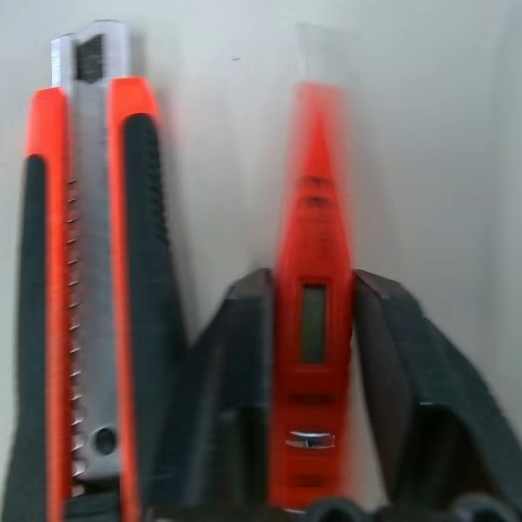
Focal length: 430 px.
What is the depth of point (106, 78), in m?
0.103
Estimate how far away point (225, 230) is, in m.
0.102
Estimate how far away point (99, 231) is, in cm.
9.7
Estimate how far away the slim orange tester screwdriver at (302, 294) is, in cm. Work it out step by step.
Real size ≈ 1.6 cm
Edges: (275, 293), (353, 296)
Apparent size = √((353 - 275)² + (296 - 293)²) = 78 px
Distance from the camera = focal length · real size / apparent size = 430 · 1.6 / 78 = 8.8 cm
